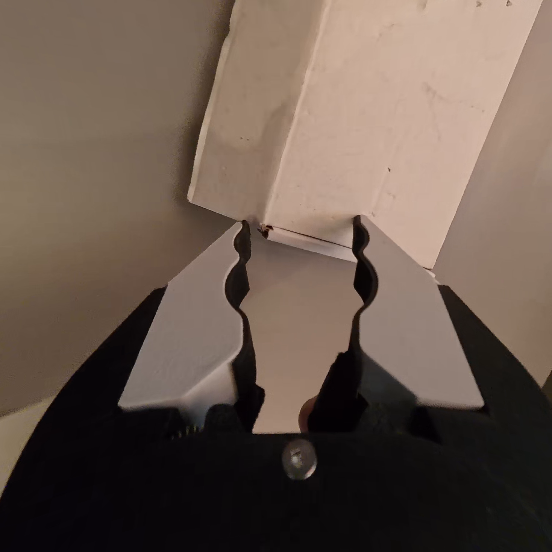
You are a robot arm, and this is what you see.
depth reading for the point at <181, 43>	15 centimetres
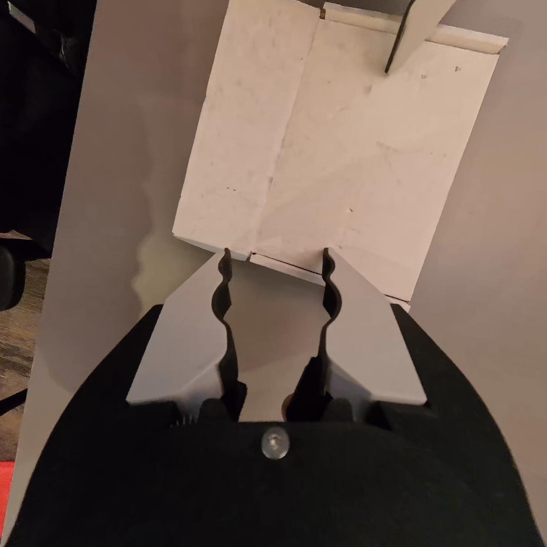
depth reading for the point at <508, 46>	17 centimetres
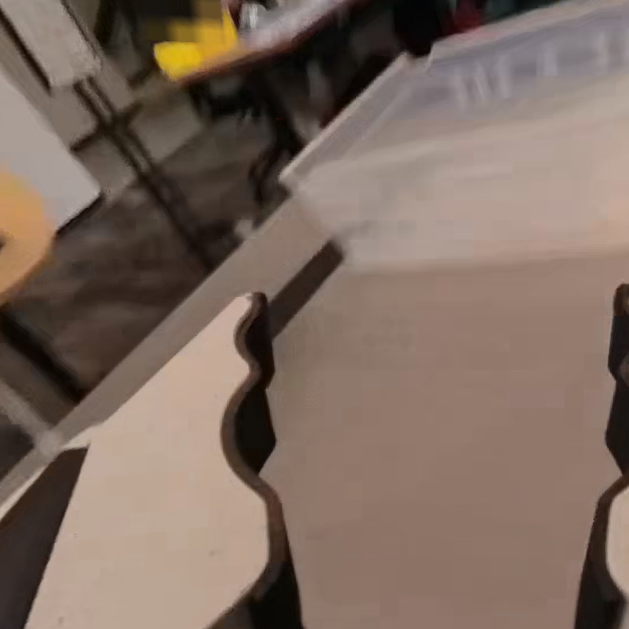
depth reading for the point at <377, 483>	35 centimetres
